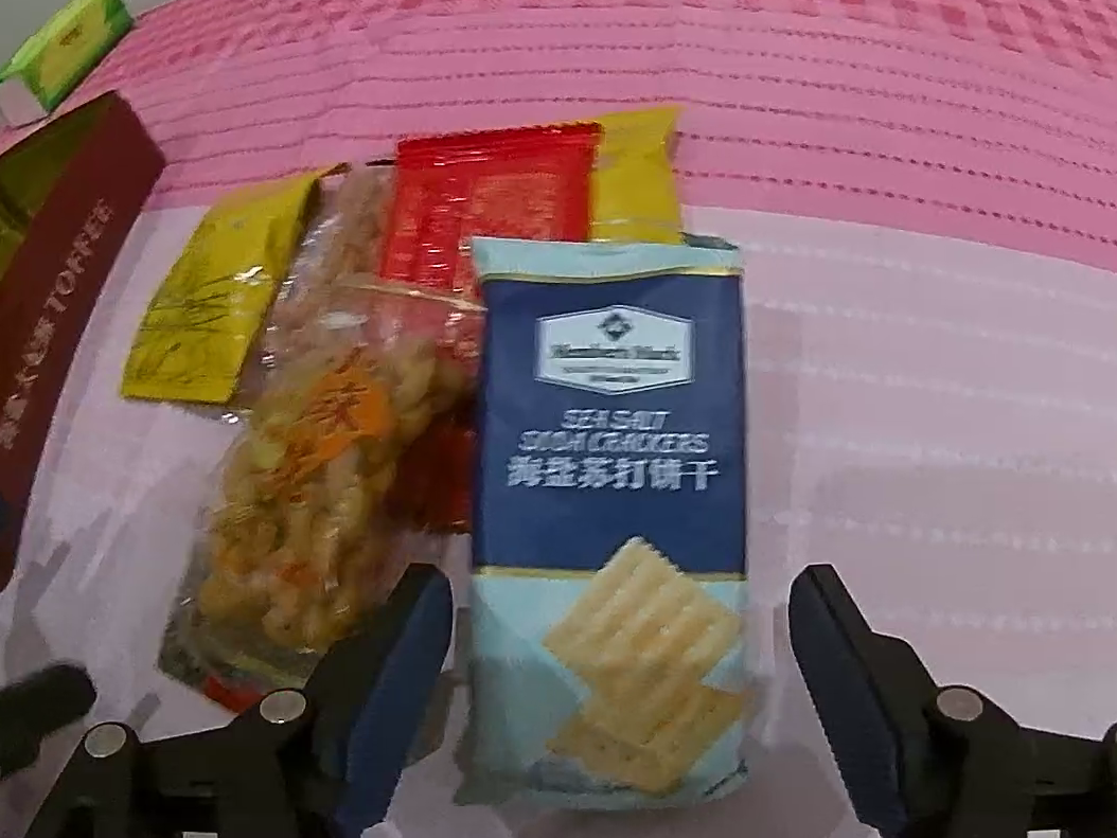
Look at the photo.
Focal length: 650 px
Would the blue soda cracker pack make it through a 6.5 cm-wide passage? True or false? True.
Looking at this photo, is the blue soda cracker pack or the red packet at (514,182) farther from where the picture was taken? The red packet.
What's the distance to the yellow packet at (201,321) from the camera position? Roughly 17.6 cm.
